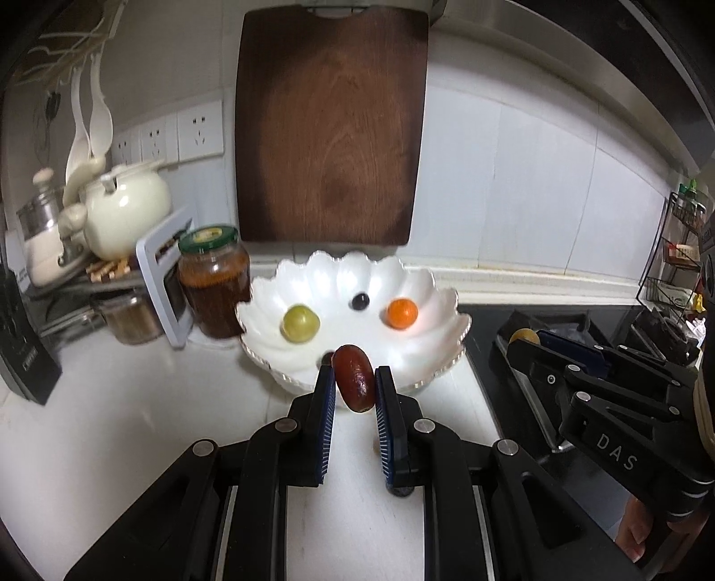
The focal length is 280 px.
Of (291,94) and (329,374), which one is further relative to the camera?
(291,94)

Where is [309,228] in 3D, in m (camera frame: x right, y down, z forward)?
(-0.067, -0.114, 0.405)

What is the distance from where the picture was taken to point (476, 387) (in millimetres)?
313

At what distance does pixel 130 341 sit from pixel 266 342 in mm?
244

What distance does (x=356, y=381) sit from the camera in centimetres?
11.8

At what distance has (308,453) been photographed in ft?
0.220

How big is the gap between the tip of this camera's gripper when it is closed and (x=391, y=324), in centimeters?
25.8

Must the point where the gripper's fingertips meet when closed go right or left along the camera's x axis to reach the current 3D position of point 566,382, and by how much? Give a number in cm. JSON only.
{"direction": "right", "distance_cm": 9.9}

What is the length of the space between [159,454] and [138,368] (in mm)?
152

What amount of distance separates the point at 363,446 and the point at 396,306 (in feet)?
0.642

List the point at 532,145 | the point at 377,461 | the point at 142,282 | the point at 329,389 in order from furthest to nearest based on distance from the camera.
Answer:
the point at 532,145 > the point at 142,282 > the point at 377,461 > the point at 329,389

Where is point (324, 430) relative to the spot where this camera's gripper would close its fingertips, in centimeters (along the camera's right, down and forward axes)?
(-0.9, 0.3, -5.4)

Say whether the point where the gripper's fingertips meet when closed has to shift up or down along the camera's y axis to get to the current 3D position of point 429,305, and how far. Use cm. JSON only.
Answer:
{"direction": "up", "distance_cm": 3.3}

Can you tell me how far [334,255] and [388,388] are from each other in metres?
0.385

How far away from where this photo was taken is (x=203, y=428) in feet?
0.807

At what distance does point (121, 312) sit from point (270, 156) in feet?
1.028

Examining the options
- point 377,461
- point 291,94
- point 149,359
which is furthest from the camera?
point 149,359

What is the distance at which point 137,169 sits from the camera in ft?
0.821

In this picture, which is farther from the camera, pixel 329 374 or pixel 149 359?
pixel 149 359

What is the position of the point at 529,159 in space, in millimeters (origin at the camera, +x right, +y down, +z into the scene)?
(311, -256, 365)

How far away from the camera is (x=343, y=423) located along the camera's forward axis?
0.890 feet

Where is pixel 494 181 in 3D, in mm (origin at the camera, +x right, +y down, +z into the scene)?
(239, -209, 394)

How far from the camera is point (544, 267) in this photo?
0.494 metres

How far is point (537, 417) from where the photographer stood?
255mm

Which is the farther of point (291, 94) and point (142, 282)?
point (291, 94)

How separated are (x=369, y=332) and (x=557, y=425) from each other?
278 mm

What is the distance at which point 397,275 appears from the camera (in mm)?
438
